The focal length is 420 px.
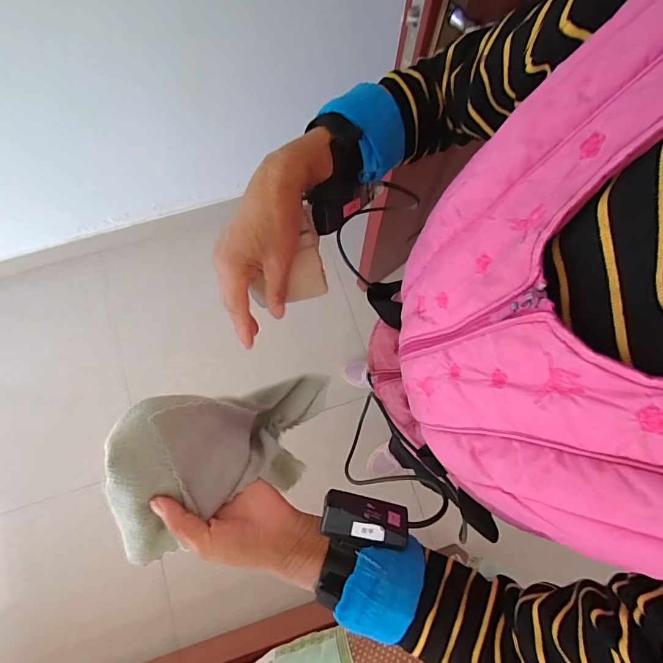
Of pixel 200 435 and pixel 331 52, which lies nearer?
pixel 200 435

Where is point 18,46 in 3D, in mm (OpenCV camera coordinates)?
(-647, -588, 868)

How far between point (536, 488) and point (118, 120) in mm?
1299

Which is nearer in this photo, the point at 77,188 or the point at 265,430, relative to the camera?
the point at 265,430

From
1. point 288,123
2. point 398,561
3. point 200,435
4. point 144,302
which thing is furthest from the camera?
point 144,302

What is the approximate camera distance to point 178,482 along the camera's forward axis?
34.4 cm

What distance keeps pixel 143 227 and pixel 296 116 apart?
25.20 inches

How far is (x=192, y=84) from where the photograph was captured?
1.099m

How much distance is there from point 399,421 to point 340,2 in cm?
107.5

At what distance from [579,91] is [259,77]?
115.4 centimetres

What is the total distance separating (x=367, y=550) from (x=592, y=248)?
0.871 ft

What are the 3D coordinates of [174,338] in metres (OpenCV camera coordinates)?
(-0.550, 0.025, 1.474)

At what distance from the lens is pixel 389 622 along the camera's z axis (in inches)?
12.42

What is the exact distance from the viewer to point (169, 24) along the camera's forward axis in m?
0.930

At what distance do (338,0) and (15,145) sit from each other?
888mm

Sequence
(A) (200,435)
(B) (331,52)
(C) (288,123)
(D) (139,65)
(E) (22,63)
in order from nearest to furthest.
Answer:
1. (A) (200,435)
2. (E) (22,63)
3. (D) (139,65)
4. (B) (331,52)
5. (C) (288,123)

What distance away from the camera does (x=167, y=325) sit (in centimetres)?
149.7

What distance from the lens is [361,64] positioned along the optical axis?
50.18 inches

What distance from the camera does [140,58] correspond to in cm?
98.2

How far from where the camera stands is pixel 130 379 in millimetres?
1295

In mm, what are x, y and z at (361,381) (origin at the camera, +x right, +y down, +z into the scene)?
(96, 161, 1359)

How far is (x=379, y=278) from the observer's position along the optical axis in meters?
1.460

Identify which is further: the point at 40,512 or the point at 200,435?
the point at 40,512
